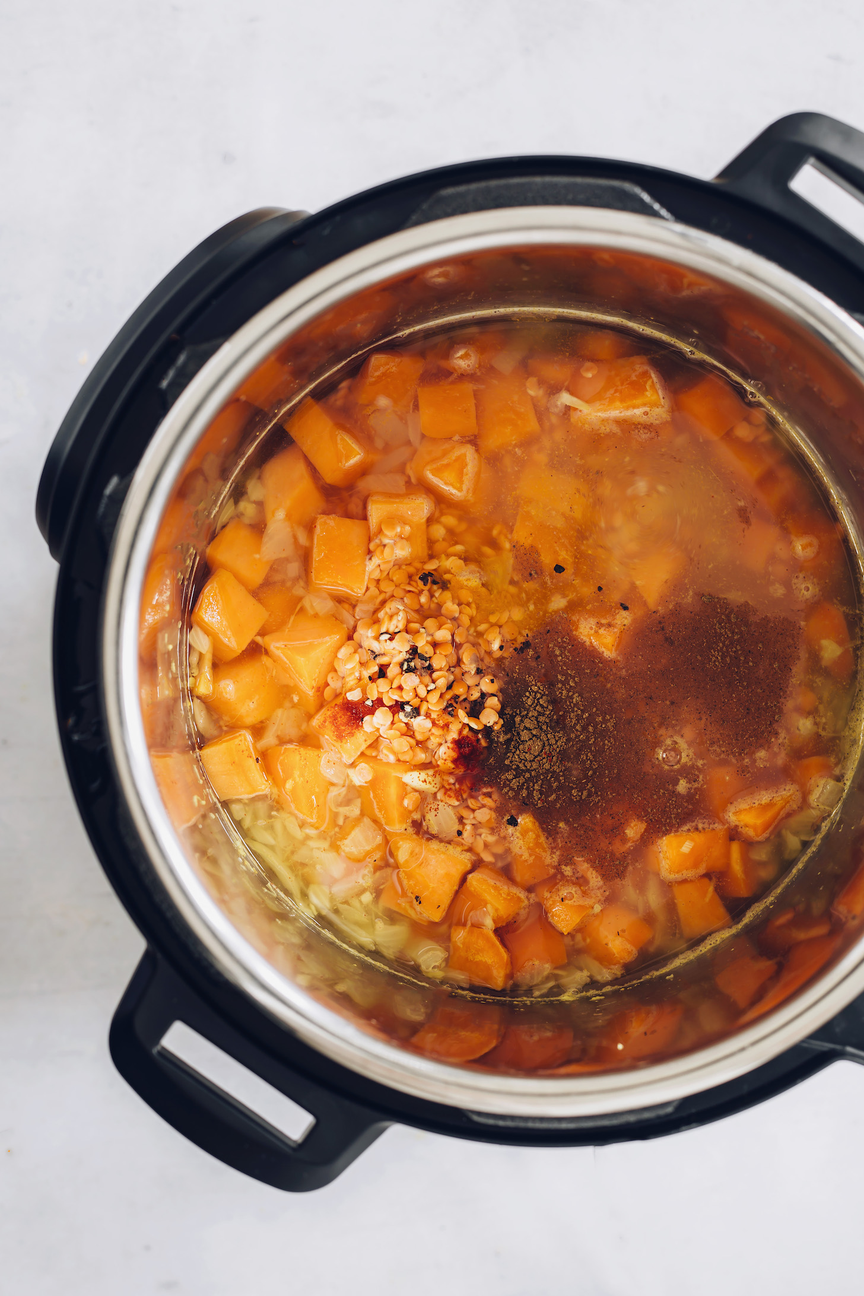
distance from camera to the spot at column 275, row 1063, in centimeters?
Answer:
about 25.7 centimeters
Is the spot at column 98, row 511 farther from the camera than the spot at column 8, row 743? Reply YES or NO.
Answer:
NO
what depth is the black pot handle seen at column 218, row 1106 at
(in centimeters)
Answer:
about 26.5 centimeters
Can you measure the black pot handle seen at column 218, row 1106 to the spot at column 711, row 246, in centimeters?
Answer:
about 27.2 centimeters
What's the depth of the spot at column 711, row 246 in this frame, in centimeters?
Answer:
about 24.1 centimeters
